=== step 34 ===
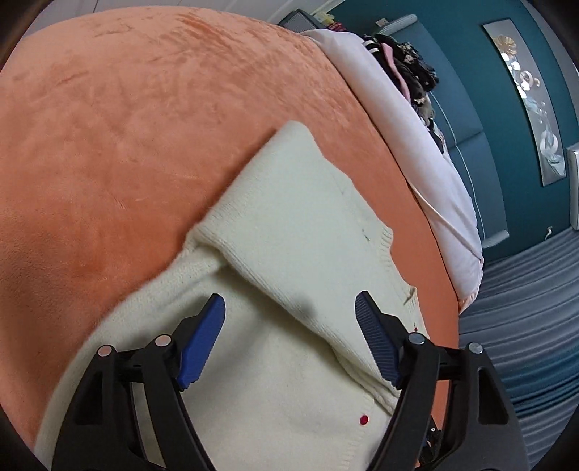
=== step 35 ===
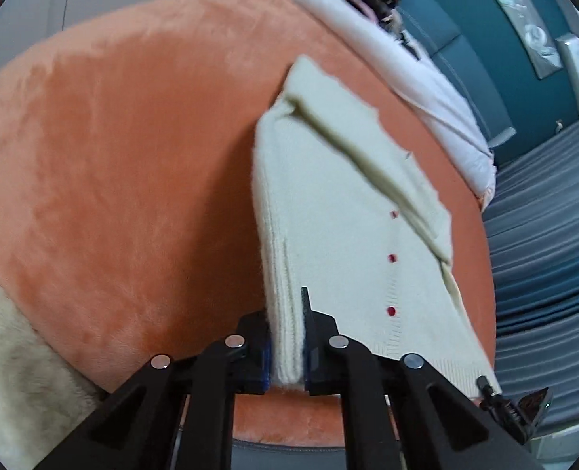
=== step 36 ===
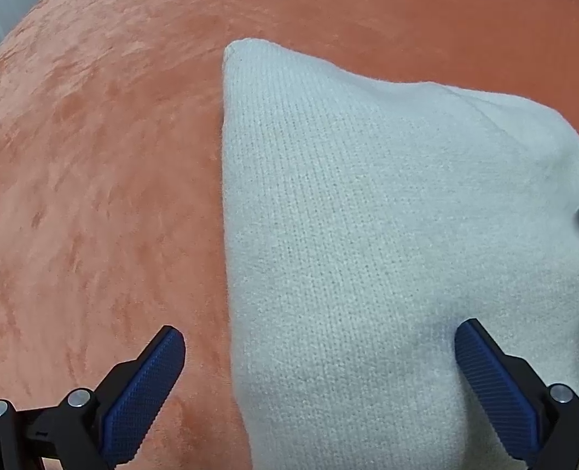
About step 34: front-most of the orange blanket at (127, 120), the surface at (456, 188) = the orange blanket at (127, 120)
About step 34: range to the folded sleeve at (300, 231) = 164 millimeters
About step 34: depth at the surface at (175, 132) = 137 millimeters
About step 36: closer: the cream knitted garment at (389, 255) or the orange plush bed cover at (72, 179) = the cream knitted garment
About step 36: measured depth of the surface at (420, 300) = 107 millimeters
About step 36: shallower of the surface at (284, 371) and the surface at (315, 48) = the surface at (284, 371)
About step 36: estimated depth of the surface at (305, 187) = 125 millimeters
